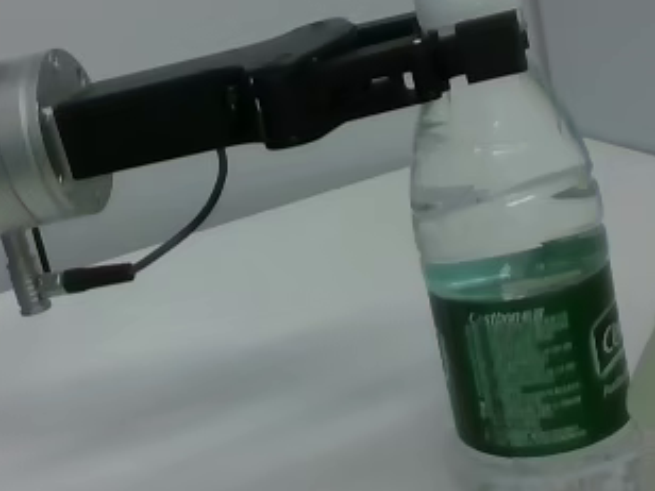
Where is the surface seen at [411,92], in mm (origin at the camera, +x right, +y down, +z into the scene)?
(26, -47, 396)

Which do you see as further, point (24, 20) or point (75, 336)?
point (24, 20)

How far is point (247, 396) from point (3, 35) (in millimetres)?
329

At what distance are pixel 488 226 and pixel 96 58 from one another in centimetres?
45.6

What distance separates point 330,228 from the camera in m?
0.770

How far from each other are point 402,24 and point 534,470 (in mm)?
148

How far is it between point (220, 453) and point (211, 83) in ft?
0.604

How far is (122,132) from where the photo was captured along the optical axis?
40.7 centimetres

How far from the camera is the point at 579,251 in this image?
0.399 m

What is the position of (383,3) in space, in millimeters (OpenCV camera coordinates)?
(37, -157, 829)

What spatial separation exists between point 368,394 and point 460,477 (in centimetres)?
8.8

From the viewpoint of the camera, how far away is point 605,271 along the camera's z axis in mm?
407

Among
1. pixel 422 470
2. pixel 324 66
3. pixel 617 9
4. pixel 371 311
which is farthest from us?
pixel 617 9

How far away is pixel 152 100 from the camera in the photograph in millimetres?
400

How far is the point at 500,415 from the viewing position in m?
0.410

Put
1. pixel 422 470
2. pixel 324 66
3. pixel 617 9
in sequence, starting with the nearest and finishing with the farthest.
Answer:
pixel 324 66 → pixel 422 470 → pixel 617 9

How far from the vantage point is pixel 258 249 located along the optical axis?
75.8 cm

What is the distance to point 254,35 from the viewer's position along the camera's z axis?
2.670ft

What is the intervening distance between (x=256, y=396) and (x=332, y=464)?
0.081 metres

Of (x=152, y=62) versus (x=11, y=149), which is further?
(x=152, y=62)

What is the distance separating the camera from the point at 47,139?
1.350 ft

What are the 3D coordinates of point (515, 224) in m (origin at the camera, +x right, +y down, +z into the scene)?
(0.058, -0.007, 0.394)

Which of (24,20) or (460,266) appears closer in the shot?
(460,266)
